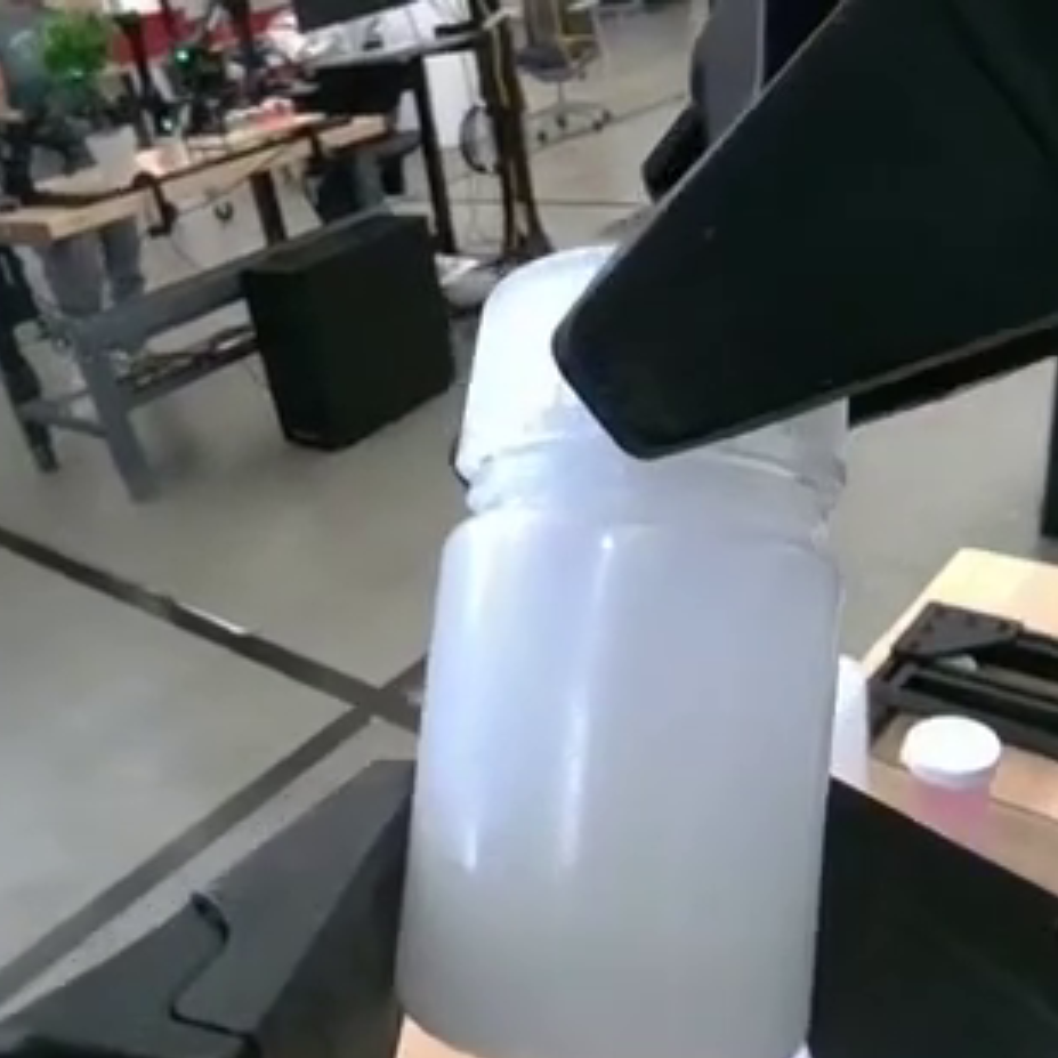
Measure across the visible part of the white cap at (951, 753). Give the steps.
Physical size ≈ 2.8 cm
Endpoints: (902, 753), (1001, 753)
Size in pixels = 1001 - 902 = 99 px
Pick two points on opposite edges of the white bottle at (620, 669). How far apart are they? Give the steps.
Physical size ≈ 3.3 cm
Endpoints: (431, 652), (833, 690)
Size in pixels = √((833 - 431)² + (690 - 652)²) = 404 px
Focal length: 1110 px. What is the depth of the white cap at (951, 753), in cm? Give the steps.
Depth = focal length × physical size / size in pixels = 1110 × 2.8 / 99 = 31.4 cm
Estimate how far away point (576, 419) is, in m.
0.089
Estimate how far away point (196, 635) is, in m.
2.559
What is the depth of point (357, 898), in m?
0.079
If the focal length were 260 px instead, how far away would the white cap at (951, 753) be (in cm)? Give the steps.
Depth = focal length × physical size / size in pixels = 260 × 2.8 / 99 = 7.4 cm
